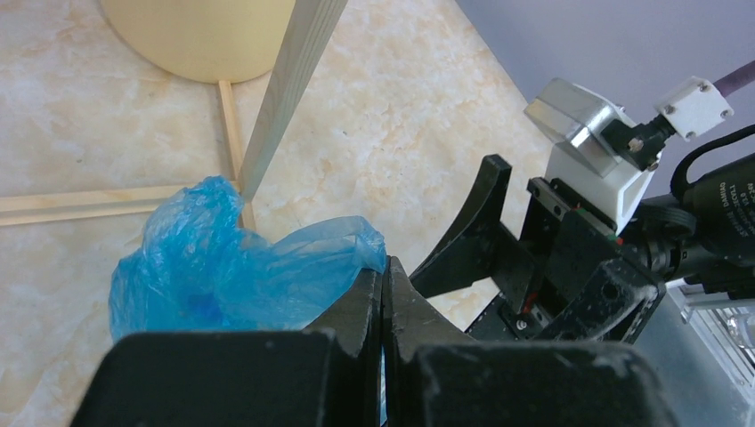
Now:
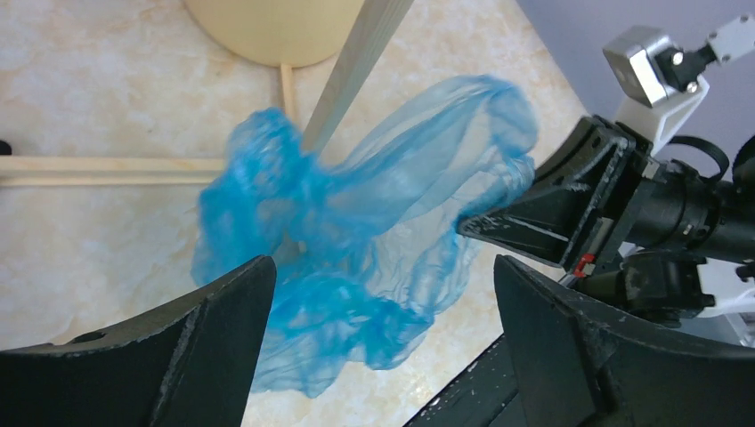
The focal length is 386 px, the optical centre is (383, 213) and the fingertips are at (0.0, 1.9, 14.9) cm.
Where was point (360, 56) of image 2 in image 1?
[288, 84]
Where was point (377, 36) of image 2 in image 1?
[302, 64]
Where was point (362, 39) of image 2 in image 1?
[289, 66]
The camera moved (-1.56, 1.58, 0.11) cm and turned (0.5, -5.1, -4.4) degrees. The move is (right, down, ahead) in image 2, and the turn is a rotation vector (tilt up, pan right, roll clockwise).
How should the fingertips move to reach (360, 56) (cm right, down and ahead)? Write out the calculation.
In image 1: (288, 84)
Lens distortion: small
Corrected for the turn = (288, 84) rotated by (-0.5, 5.1, 4.4) degrees = (334, 84)
Disparity in y = 84 - 56 = 28 px
Pixels from centre = 84 - 213 = -129 px
Depth = (focal length * move down - pixels from centre * move ahead) / disparity = (386 * 1.58 - (-129) * 0.11) / 28 = (609.88 - (-14.19)) / 28 = 624.07 / 28 = 22.3 cm
Right of the camera = (x - centre x) * depth / focal length = (360 - 383) * 22.3 / 386 = -1.3 cm
Down from the camera = (y - centre y) * depth / focal length = (56 - 213) * 22.3 / 386 = -9.1 cm
From the fingertips = (right, down, depth) - fingertips = (-1.3, -9.1, 22.3) - (0.0, 1.9, 14.9) = (-1.3, -11.0, 7.4) cm
Between the fingers? no
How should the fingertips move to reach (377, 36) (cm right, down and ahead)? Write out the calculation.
In image 1: (302, 64)
Lens distortion: small
Corrected for the turn = (302, 64) rotated by (-0.5, 5.1, 4.4) degrees = (349, 65)
Disparity in y = 65 - 36 = 29 px
Pixels from centre = 65 - 213 = -148 px
Depth = (focal length * move down - pixels from centre * move ahead) / disparity = (386 * 1.58 - (-148) * 0.11) / 29 = (609.88 - (-16.28)) / 29 = 626.16 / 29 = 21.6 cm
Right of the camera = (x - centre x) * depth / focal length = (377 - 383) * 21.6 / 386 = -0.3 cm
Down from the camera = (y - centre y) * depth / focal length = (36 - 213) * 21.6 / 386 = -9.9 cm
From the fingertips = (right, down, depth) - fingertips = (-0.3, -9.9, 21.6) - (0.0, 1.9, 14.9) = (-0.3, -11.8, 6.7) cm
Between the fingers? no
